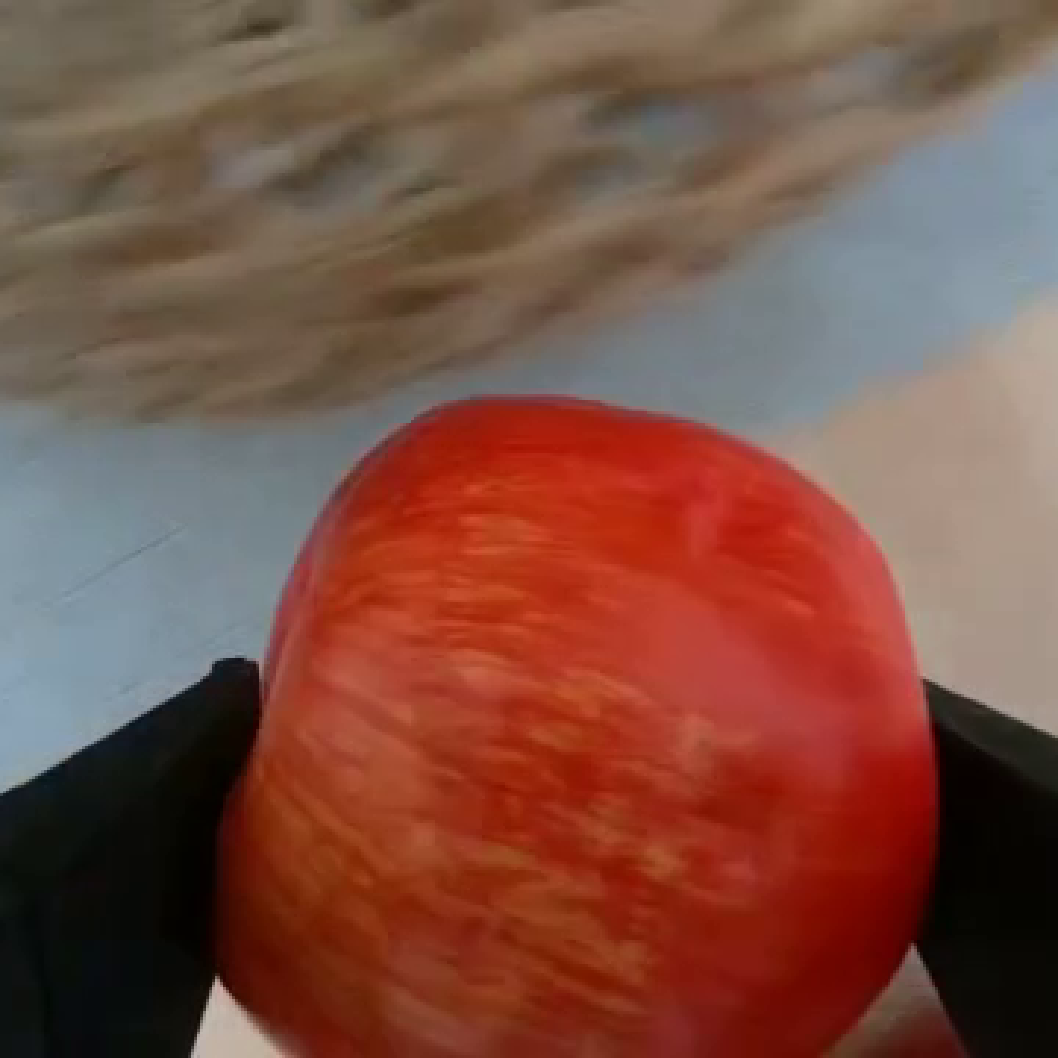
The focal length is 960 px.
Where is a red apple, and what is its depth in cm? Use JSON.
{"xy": [583, 812], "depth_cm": 7.6}
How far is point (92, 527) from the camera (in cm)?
20.9
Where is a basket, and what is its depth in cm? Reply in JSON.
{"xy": [321, 195], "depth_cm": 8.8}
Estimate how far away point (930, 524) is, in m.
0.191
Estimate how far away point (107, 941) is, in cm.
6.9
